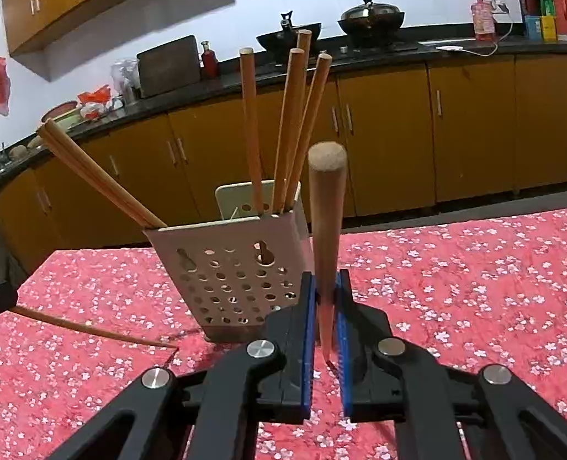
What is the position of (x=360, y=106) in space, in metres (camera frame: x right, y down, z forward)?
(0.305, -0.500, 1.289)

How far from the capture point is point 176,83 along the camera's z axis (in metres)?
1.84

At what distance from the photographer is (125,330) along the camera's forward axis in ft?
1.26

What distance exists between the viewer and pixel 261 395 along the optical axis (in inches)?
2.83

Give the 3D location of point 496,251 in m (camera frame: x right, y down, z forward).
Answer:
(0.249, 0.031, 0.346)

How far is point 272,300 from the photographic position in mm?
298

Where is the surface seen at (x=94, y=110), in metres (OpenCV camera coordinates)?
(-1.262, -0.738, 1.886)

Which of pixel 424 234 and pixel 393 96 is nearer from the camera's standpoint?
pixel 424 234

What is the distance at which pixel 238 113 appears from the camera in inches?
54.32

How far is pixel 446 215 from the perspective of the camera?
1.48 meters

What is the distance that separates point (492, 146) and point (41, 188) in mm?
2234

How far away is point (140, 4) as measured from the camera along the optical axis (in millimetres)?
1655

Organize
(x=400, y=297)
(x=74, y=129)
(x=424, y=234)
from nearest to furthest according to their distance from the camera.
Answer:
(x=400, y=297) < (x=424, y=234) < (x=74, y=129)

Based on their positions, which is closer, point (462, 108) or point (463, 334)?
point (463, 334)

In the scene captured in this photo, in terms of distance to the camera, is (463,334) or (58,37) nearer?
(463,334)

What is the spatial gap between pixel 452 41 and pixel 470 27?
0.24 m

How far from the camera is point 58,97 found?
2.06 metres

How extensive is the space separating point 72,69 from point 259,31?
1451mm

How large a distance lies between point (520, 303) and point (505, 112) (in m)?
1.29

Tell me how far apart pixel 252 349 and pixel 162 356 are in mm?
305

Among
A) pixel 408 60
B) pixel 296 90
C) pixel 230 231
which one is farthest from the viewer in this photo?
pixel 408 60

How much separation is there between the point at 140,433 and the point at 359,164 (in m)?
1.45

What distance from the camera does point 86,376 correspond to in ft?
1.05
